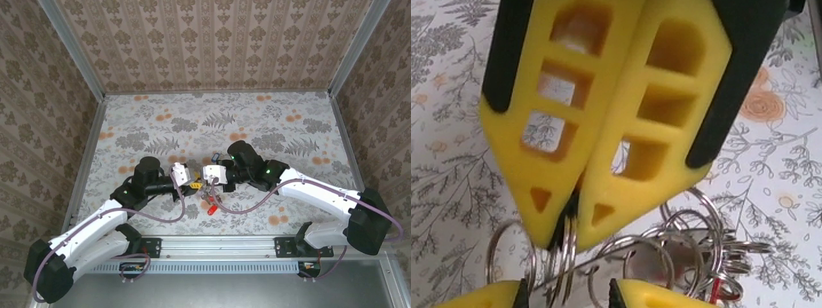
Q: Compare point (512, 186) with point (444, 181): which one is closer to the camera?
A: point (512, 186)
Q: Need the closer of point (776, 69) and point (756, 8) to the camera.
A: point (756, 8)
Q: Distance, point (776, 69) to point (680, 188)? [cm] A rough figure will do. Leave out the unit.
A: 35
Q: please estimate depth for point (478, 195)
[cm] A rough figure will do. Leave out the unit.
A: 33
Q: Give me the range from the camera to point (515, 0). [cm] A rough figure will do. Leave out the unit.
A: 8
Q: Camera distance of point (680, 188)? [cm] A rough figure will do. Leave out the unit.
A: 10
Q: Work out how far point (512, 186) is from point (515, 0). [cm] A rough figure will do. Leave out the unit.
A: 4
